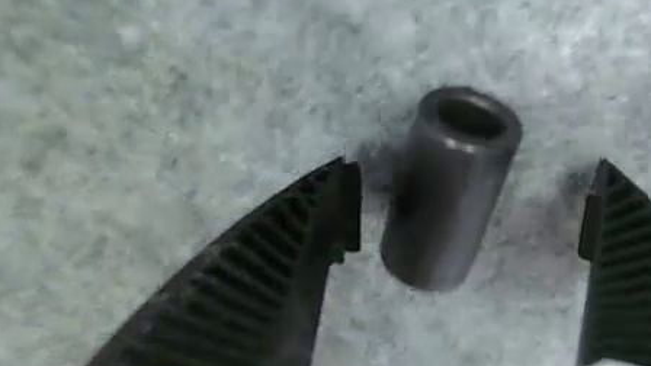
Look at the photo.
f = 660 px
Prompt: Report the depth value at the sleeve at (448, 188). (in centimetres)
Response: 10.2 cm.

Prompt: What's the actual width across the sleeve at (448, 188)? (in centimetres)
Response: 1.7 cm.

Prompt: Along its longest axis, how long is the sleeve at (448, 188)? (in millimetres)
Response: 35 mm.

